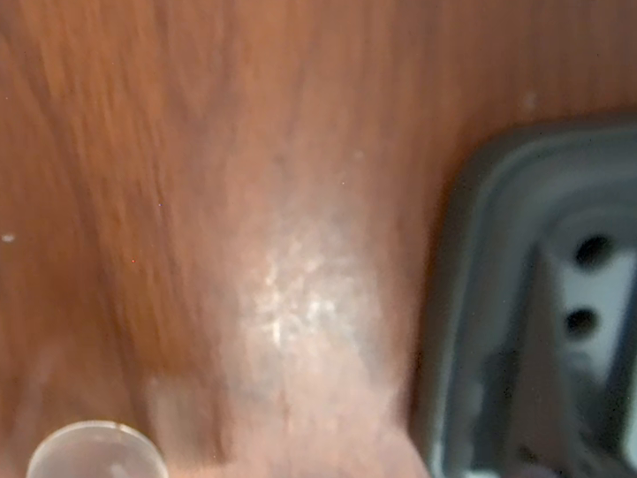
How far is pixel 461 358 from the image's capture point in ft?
0.359

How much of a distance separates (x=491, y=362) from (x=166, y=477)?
57 mm

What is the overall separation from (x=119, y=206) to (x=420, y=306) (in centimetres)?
5.4

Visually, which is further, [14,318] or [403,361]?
[403,361]

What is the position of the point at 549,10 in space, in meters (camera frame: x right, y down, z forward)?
(0.030, -0.031, 0.099)

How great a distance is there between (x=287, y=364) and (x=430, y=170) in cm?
3.9

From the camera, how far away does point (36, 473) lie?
97mm

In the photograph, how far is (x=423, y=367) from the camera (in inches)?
4.52

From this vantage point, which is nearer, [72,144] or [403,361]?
[72,144]

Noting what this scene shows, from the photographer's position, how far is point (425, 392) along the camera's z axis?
0.381ft

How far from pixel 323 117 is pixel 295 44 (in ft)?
0.038

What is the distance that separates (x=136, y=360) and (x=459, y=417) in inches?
2.12

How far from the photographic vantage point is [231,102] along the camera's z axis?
0.091 m

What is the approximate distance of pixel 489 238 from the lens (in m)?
0.102

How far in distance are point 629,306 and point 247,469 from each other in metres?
0.065

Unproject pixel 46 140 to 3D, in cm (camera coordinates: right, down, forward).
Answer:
(-4.1, -1.4, 8.3)

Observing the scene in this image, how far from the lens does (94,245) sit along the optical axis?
0.092 metres

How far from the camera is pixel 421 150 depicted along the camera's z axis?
0.335ft

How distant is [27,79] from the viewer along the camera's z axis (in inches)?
3.12

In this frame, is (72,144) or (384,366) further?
(384,366)

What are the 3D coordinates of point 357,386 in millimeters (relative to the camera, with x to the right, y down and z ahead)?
(5, 24, 117)
